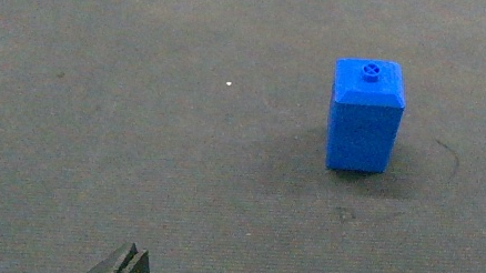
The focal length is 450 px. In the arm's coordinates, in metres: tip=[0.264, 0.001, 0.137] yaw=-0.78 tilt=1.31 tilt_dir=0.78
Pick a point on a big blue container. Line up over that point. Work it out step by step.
Big blue container: pixel (366, 112)
Going straight down, the gripper lands: below the image
Gap right in the image ≈ 0.040 m
Gap up in the image ≈ 0.160 m
Image right, in the arm's axes = (cos(yaw), sin(yaw)) = (cos(-0.78), sin(-0.78)) = (0.711, -0.703)
Image up, in the arm's axes = (-sin(yaw), cos(yaw)) = (0.703, 0.711)
Move = gap right × image right + gap up × image up = 0.040 × (0.711, -0.703) + 0.160 × (0.703, 0.711) = (0.141, 0.086) m
Goal = tip + move = (0.264, 0.001) + (0.141, 0.086) = (0.405, 0.087) m
Length of the move = √(0.141² + 0.086²) = 0.165 m
Lined up before the move (within 0.02 m)? 0.165 ≥ 0.02, so no
